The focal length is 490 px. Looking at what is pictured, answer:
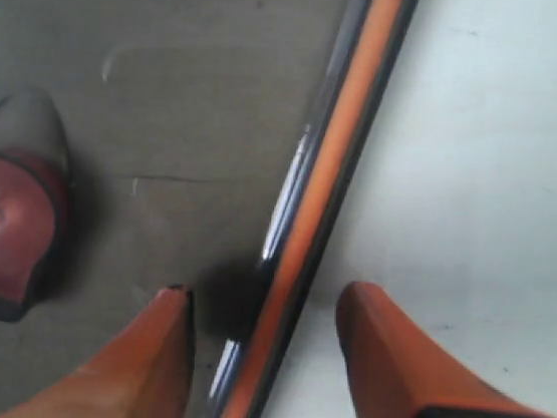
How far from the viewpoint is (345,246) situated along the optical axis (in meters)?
0.135

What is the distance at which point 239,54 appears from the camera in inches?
4.70

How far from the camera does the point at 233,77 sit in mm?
121

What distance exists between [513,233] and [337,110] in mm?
63

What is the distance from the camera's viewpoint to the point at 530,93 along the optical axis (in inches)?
5.04

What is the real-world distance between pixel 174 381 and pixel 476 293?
8.8 centimetres

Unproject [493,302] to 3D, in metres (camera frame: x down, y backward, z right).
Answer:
(0.026, -0.142, 0.061)

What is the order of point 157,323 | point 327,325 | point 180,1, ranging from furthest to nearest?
point 327,325, point 180,1, point 157,323

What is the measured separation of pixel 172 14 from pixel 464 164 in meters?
0.083

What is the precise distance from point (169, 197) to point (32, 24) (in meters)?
0.051

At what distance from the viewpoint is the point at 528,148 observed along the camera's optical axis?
132 mm

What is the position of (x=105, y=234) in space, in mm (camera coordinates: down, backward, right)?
(6, -127, -44)

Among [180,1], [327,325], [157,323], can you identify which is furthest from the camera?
[327,325]

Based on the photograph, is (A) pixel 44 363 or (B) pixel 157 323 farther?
(A) pixel 44 363

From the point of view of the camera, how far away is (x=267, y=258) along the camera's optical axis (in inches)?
5.24

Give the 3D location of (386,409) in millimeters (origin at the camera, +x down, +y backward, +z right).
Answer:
(35, -90, 19)

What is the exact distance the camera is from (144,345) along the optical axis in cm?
8.7

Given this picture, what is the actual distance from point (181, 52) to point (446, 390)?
91mm

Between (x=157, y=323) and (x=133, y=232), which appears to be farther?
(x=133, y=232)

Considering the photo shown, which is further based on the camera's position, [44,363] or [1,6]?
[44,363]

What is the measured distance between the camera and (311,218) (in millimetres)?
119

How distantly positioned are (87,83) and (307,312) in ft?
0.270

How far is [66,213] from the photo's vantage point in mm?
121
